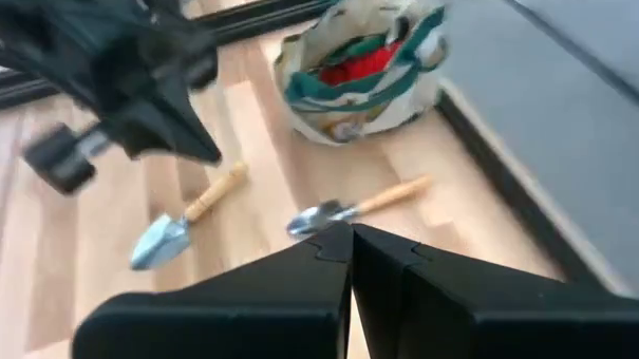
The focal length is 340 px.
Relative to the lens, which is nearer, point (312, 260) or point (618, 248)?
point (312, 260)

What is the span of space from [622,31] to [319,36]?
7.488 feet

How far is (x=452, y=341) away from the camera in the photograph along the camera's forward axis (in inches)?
1.76

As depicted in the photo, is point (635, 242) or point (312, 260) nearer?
point (312, 260)

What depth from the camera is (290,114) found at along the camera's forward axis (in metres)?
0.405

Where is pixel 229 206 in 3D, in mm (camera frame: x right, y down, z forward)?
(-109, 33, 417)

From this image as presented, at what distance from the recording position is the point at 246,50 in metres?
0.573

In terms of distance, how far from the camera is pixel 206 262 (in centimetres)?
38.1

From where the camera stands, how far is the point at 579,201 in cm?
134.9

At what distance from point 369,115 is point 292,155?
0.124 meters

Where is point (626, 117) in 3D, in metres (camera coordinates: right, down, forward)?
(1.393, -0.280, 1.545)

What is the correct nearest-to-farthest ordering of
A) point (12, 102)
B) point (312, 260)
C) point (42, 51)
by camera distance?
point (312, 260) → point (42, 51) → point (12, 102)

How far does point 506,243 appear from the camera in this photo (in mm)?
371

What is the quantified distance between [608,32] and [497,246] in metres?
2.204

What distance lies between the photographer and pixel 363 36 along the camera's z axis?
429mm

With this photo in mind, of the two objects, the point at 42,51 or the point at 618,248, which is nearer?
the point at 42,51

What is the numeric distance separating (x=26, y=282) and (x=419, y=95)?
19.83 inches

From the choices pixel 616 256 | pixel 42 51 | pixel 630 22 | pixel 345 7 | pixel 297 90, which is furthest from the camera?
pixel 630 22

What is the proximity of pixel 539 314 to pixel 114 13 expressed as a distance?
0.292 meters

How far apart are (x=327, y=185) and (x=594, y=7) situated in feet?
7.965

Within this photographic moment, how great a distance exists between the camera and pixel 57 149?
0.244 m

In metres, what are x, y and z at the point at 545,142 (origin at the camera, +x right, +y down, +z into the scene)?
(0.997, -0.165, 1.504)

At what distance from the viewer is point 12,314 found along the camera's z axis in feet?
1.191
